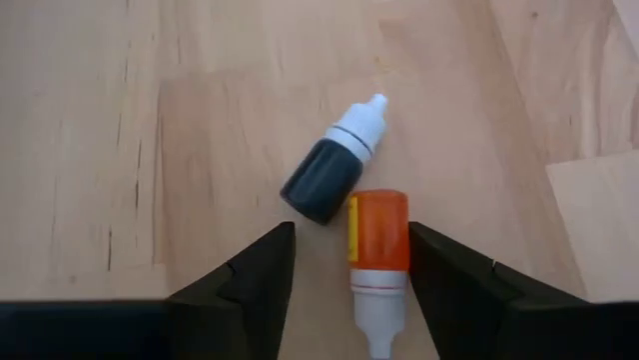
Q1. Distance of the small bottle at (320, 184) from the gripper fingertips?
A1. 1.0 inches

